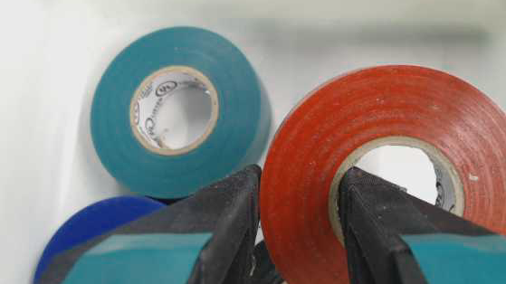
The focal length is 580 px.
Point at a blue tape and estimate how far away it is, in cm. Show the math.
Pixel: (236, 142)
Endpoints: (96, 149), (255, 73)
Size in pixels = sqrt((255 - 96)**2 + (149 - 73)**2) = 176 px
Real size ~ 6.6 cm
Distance = focal length * real size / size in pixels = 580 * 6.6 / 176 = 21.8 cm
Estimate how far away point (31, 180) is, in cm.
24.2
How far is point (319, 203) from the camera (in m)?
0.144
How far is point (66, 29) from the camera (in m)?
0.240
